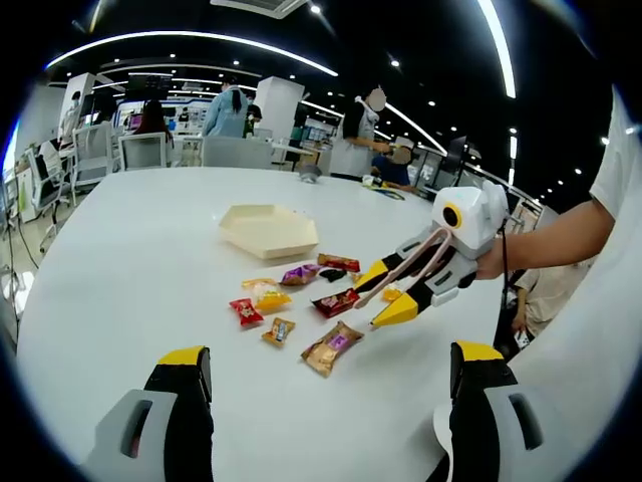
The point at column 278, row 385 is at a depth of 7.1 inches.
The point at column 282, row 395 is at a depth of 6.8 inches.
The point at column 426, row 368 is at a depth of 9.5 inches.
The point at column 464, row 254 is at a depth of 7.9 inches.
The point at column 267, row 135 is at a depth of 144.8 inches.
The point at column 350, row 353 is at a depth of 9.5 inches.
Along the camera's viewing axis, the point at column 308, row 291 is 12.9 inches out.
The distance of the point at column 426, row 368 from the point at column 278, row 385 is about 7.9 inches.
